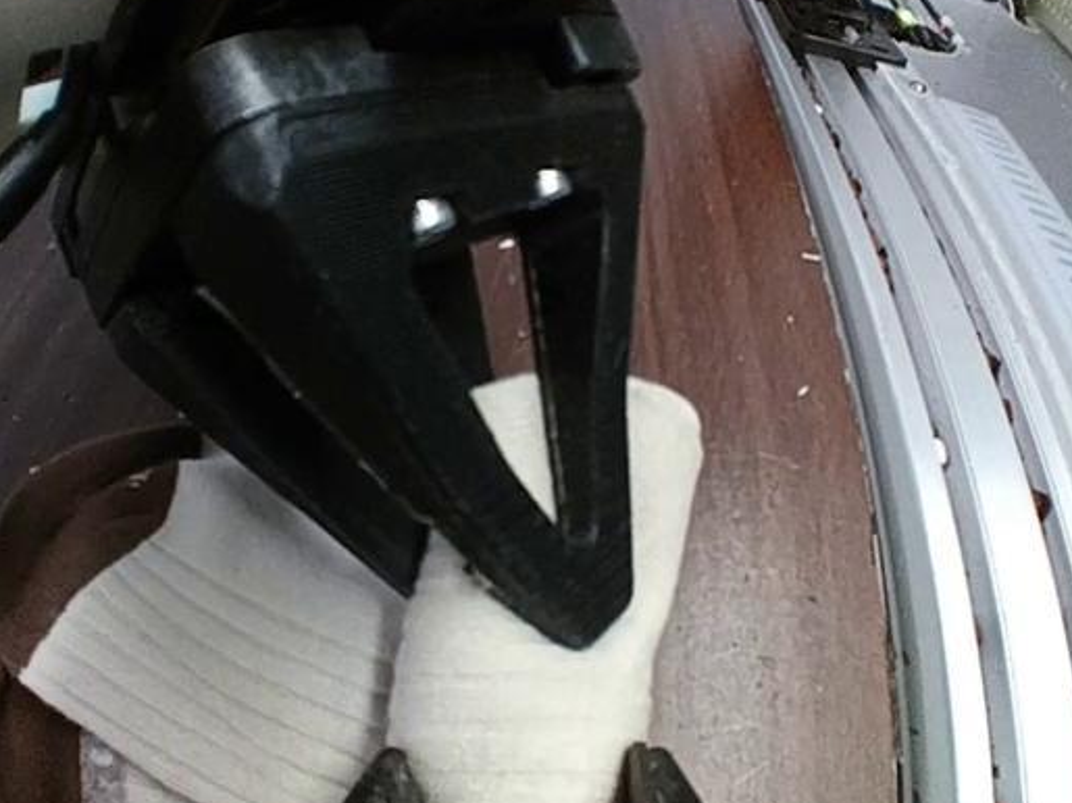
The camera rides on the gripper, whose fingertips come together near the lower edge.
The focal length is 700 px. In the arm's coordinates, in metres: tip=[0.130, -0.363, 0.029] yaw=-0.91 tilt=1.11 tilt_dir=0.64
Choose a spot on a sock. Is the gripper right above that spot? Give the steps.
Sock: pixel (517, 724)
Going straight down, the gripper lands at: (520, 778)
Gap right in the picture ≈ -0.001 m
Gap up in the picture ≈ 0.004 m
Picture right, in the arm's axes = (cos(yaw), sin(yaw)) = (cos(-0.91), sin(-0.91)) = (0.614, -0.790)
Picture up, in the arm's axes = (-sin(yaw), cos(yaw)) = (0.790, 0.614)
Move = gap right · picture right + gap up · picture up = -0.001 · (0.614, -0.790) + 0.004 · (0.790, 0.614) = (0.003, 0.003) m
Goal = tip + move = (0.130, -0.363) + (0.003, 0.003) = (0.133, -0.360) m
Distance to move = √(0.003² + 0.003²) = 0.004 m
Lined up (within 0.02 m)? 0.004 < 0.02, so yes
